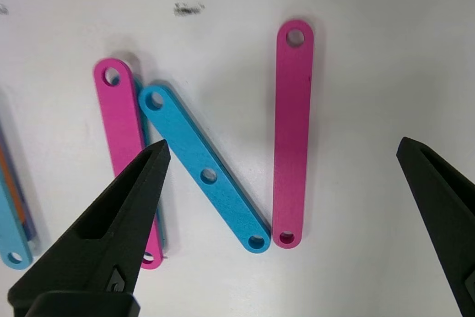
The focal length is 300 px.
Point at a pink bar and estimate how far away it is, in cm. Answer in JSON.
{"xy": [293, 56], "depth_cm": 14.6}
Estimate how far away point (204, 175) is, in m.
0.173
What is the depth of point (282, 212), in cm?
17.4
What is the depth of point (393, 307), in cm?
19.9
